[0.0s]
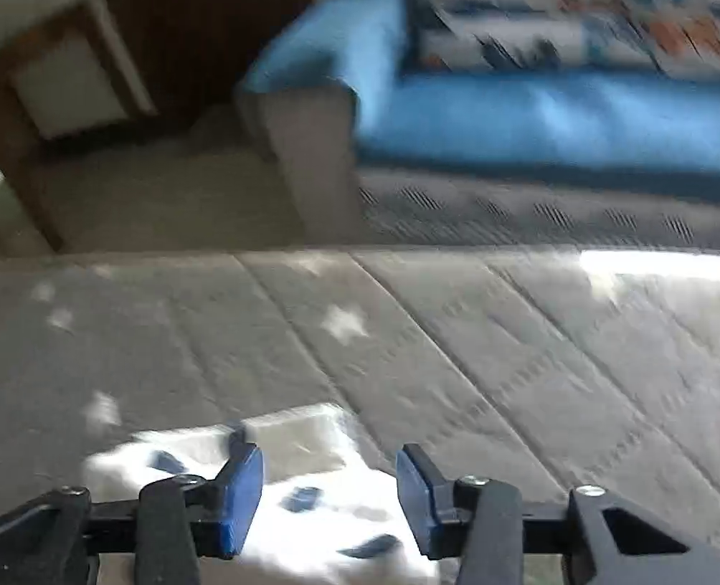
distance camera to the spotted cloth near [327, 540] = 150 mm
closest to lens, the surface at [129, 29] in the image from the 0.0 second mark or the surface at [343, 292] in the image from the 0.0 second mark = The surface at [343, 292] in the image from the 0.0 second mark
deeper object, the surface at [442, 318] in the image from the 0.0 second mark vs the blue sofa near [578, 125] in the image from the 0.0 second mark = The blue sofa near [578, 125] in the image from the 0.0 second mark
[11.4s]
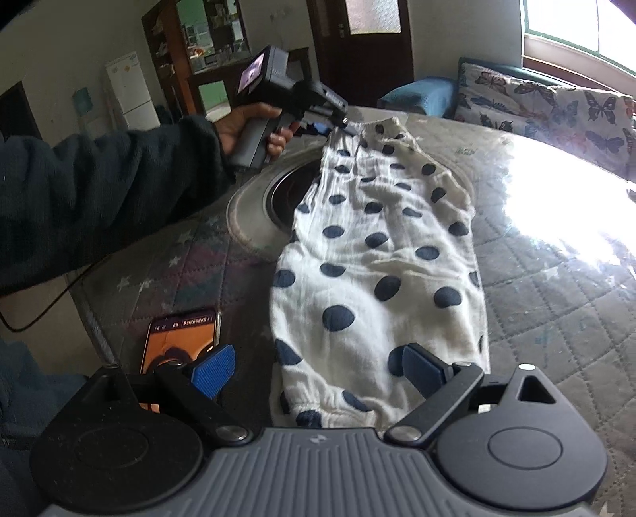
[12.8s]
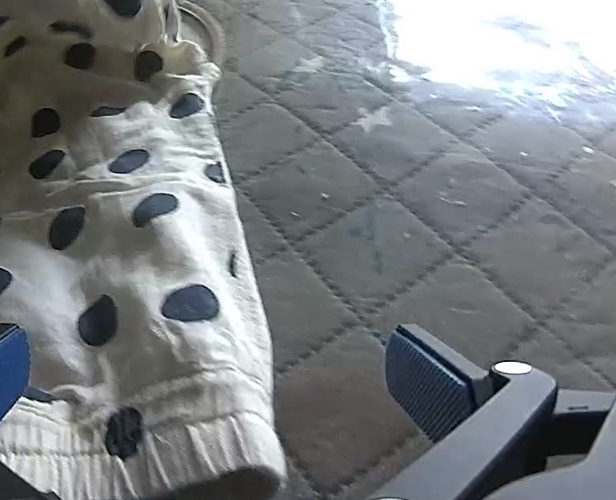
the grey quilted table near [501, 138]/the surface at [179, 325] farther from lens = The grey quilted table near [501, 138]
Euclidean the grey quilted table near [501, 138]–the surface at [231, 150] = 147 mm
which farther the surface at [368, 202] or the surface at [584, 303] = The surface at [368, 202]
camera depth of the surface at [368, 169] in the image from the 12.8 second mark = 314 mm
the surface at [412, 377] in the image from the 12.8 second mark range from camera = 115 mm
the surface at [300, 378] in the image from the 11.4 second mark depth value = 146 mm
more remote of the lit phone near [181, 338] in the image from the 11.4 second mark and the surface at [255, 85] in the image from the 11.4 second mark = The surface at [255, 85] in the image from the 11.4 second mark
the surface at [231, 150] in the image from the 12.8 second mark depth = 325 mm
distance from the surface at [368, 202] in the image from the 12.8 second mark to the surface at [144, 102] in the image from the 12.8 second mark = 128 mm
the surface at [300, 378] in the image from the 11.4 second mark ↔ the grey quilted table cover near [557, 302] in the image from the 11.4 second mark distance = 221 mm
